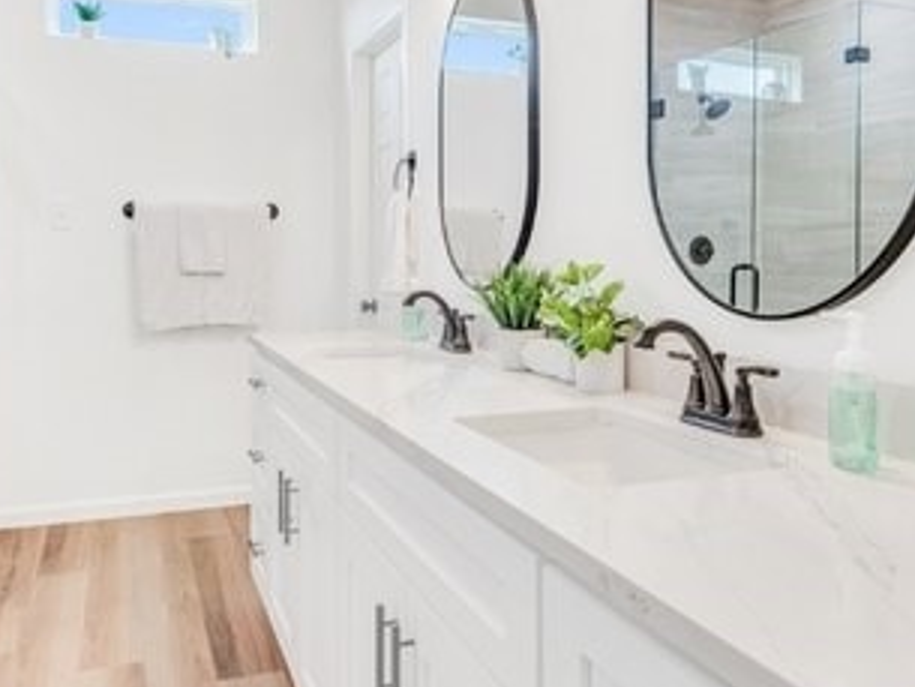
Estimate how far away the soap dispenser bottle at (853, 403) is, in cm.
99.9
